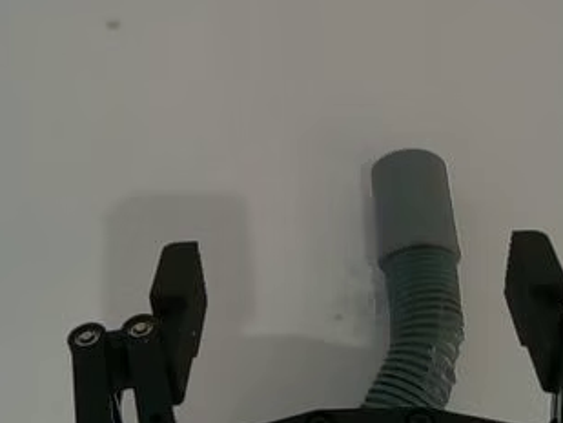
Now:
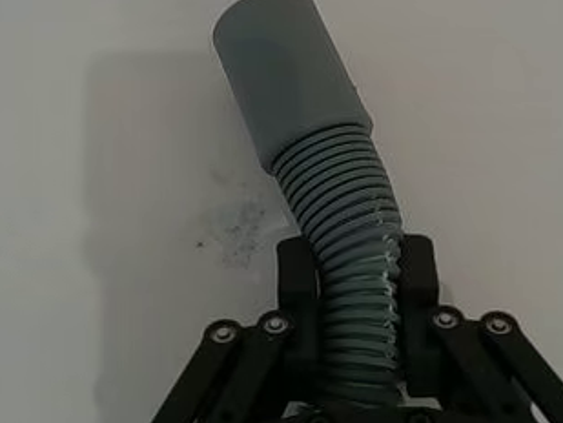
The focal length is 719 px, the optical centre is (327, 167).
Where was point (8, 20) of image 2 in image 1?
[207, 146]
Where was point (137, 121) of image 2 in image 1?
[295, 226]
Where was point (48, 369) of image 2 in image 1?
[222, 396]
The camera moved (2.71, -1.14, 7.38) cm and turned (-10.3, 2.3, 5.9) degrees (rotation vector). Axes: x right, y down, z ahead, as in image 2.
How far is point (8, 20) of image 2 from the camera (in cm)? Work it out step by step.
In image 1: (207, 146)
Lens distortion: small
Without the rotation = (207, 146) rotated by (10.3, -2.3, -5.9) degrees = (166, 29)
Shift in x = 166 − 8 = 158 px
Pixels from centre = 166 − 327 = -161 px
Depth = (focal length × move right − pixels from centre × move ahead) ÷ shift = (719 × 2.71 − (-161) × 7.38) ÷ 158 = (1948.49 − (-1188.18)) ÷ 158 = 3136.67 ÷ 158 = 19.9 cm
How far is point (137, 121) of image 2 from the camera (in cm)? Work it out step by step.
In image 1: (295, 226)
Lens distortion: small
Without the rotation = (295, 226) rotated by (10.3, -2.3, -5.9) degrees = (266, 101)
Shift in x = 266 − 137 = 129 px
Pixels from centre = 266 − 327 = -61 px
Depth = (focal length × move right − pixels from centre × move ahead) ÷ shift = (719 × 2.71 − (-61) × 7.38) ÷ 129 = (1948.49 − (-450.18)) ÷ 129 = 2398.67 ÷ 129 = 18.6 cm
